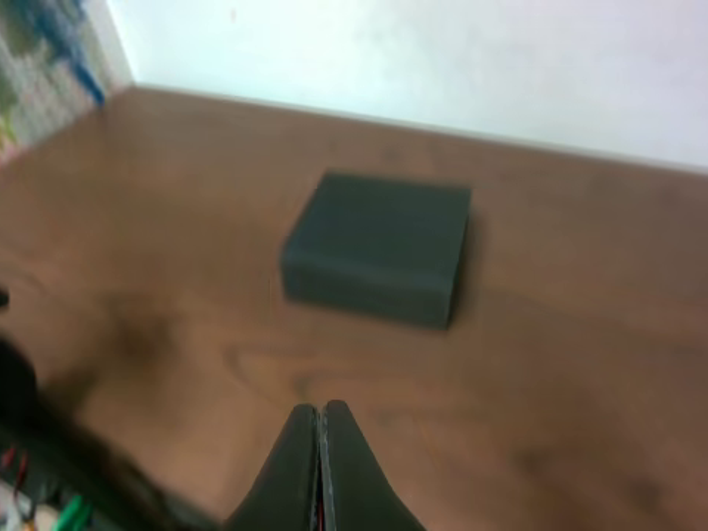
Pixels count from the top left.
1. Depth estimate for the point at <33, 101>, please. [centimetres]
around 96.3 centimetres
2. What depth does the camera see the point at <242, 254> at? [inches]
around 26.8 inches
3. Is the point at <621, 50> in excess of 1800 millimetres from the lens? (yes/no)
no
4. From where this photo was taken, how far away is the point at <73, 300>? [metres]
around 0.628 metres
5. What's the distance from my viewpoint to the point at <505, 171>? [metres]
around 0.795 metres
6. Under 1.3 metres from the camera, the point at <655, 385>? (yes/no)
yes
